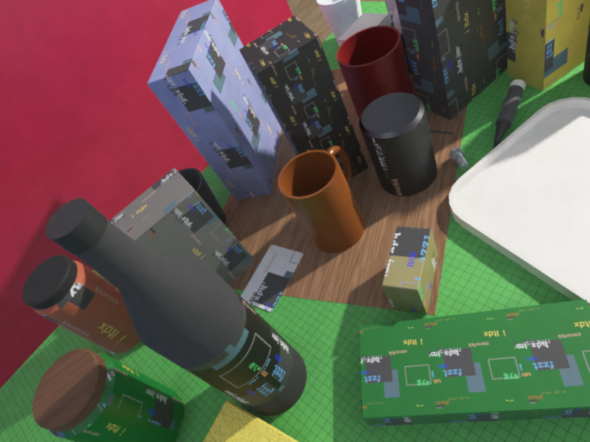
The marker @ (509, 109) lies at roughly fifty-five centimetres from the camera.
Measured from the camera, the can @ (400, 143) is forty-eight centimetres away.
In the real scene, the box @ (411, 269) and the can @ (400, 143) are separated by fourteen centimetres, point to point.
